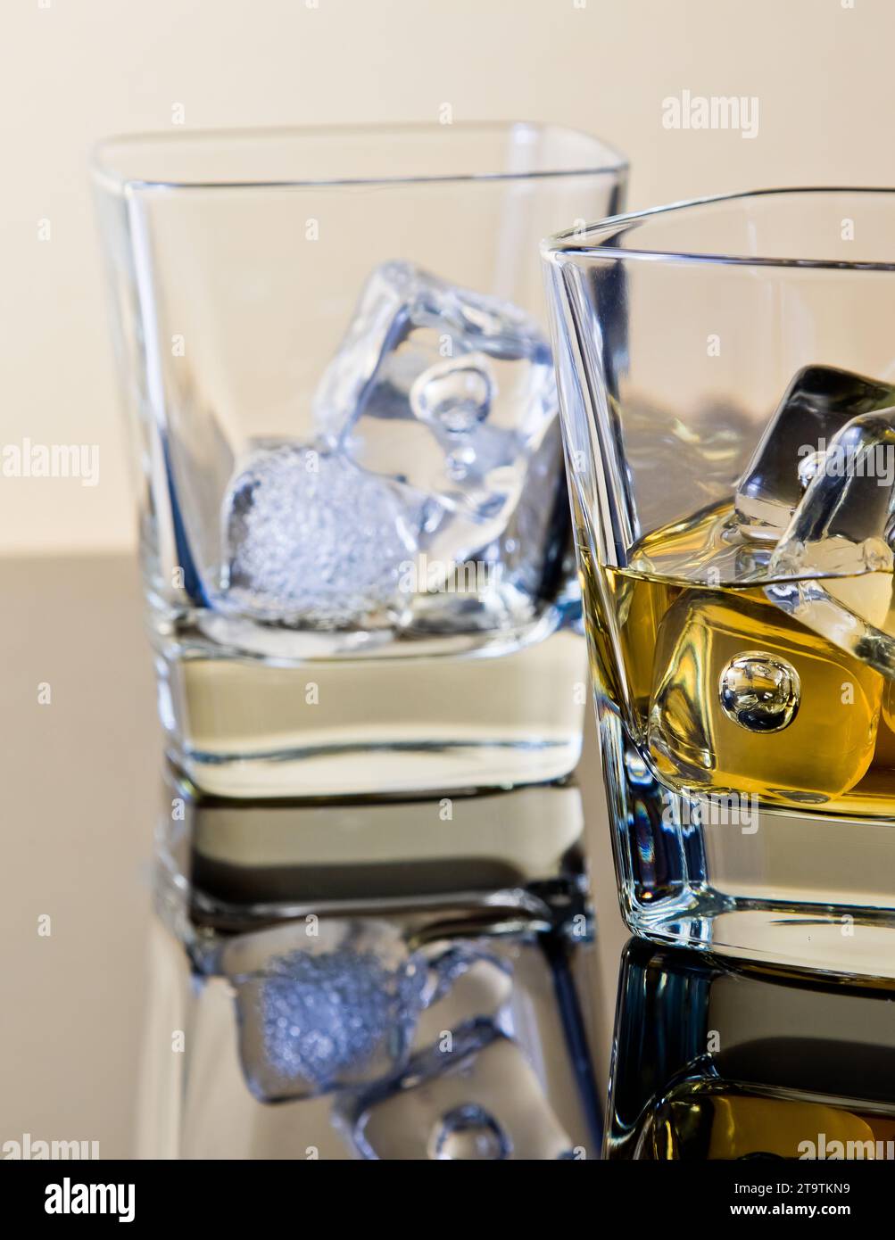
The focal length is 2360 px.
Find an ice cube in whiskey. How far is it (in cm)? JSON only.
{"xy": [758, 701], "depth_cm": 29.3}
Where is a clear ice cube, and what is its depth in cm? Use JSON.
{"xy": [440, 402], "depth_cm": 35.2}
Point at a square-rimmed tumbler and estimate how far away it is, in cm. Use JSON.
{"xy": [353, 451], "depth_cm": 35.0}
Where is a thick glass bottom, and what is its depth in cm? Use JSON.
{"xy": [375, 719], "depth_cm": 35.1}
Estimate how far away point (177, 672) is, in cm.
35.3
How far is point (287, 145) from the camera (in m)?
0.38
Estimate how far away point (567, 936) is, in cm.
32.2
